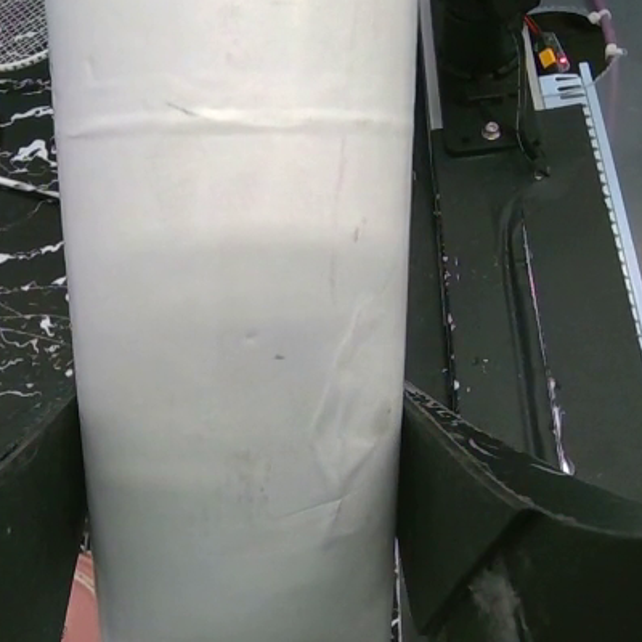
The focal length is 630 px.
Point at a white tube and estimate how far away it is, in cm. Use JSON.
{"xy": [233, 63], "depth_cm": 8.6}
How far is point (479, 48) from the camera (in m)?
0.490
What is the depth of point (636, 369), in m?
0.402
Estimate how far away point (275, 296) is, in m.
0.093
